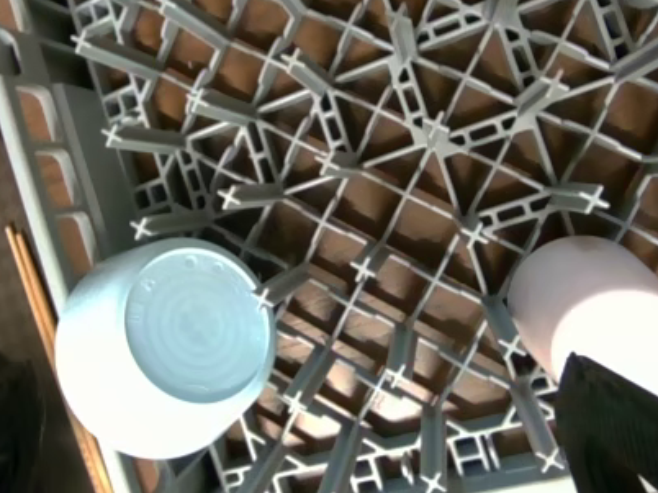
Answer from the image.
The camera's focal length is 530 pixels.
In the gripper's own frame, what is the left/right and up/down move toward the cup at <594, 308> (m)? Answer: Move 0.117 m right and 0.054 m down.
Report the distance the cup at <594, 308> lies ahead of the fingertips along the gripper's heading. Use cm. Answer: Around 10.7 cm to go.
